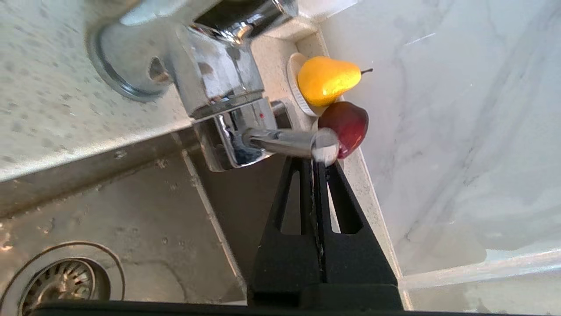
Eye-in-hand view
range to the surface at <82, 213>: 35.0 cm
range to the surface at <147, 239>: 41.4 cm
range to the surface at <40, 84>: 14.1 cm
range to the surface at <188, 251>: 47.1 cm
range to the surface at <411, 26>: 45.0 cm
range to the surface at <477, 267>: 51.6 cm
